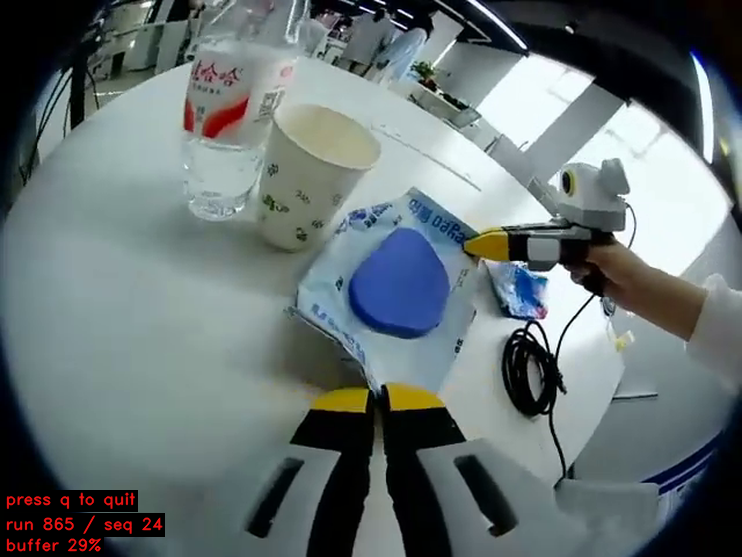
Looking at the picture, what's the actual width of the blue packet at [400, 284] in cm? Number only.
7.0
